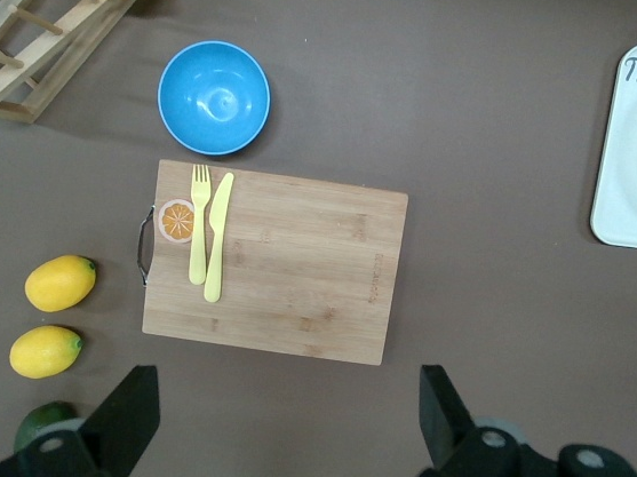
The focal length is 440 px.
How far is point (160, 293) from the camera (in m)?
0.598
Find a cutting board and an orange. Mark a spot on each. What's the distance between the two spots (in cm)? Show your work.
Cutting board: pixel (312, 247), depth ≈ 59.1 cm
Orange: pixel (175, 214), depth ≈ 58.4 cm
Gap across the image ≈ 18.6 cm
Depth gap = 59.1 − 58.4 = 0.7 cm
Distance = √(gap across the image² + depth gap²) = √(18.6² + 0.7²) = 18.6 cm
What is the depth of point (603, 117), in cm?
58.8
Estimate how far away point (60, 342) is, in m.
0.574
